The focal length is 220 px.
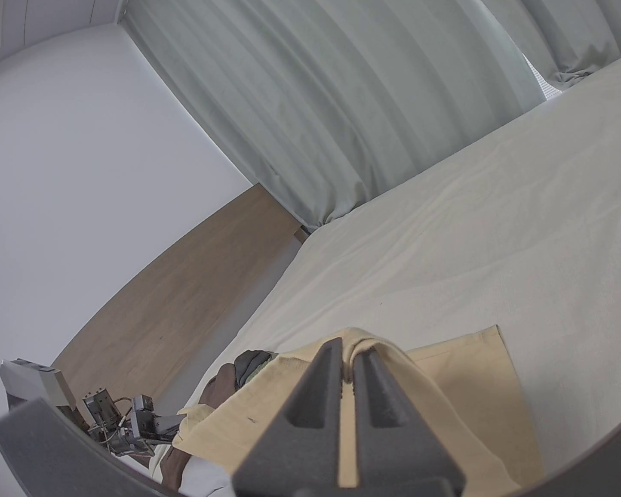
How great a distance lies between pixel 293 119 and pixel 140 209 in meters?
0.887

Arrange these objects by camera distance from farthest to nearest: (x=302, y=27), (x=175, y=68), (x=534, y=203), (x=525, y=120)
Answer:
1. (x=175, y=68)
2. (x=302, y=27)
3. (x=525, y=120)
4. (x=534, y=203)

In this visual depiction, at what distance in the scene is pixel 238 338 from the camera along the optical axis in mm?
862

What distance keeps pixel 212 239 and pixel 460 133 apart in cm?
125.2

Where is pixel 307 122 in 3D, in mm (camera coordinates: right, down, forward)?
(-31, -620, 1010)

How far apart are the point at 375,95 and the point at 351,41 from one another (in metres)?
0.254

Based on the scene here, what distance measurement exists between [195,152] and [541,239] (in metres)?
1.573

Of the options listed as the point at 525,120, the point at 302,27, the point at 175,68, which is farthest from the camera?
the point at 175,68

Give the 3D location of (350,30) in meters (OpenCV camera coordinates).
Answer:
(0.127, -0.859, 0.628)

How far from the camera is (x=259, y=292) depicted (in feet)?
3.753

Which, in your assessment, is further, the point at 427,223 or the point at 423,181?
the point at 423,181

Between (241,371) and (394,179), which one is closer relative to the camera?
(241,371)

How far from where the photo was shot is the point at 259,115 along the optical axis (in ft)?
3.650

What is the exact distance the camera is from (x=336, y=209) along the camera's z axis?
126.7 cm

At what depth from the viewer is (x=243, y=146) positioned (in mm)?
1266

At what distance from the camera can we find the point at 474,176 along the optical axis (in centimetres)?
50.5

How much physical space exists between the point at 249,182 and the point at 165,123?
0.667 meters

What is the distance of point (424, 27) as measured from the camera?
501 millimetres

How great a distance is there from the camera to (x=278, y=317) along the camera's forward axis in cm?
76.2

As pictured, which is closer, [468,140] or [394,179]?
[468,140]

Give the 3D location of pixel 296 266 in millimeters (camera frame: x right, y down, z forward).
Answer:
(-67, 88, 1094)

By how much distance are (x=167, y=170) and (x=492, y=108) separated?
5.247 feet

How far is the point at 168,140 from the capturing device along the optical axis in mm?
1147
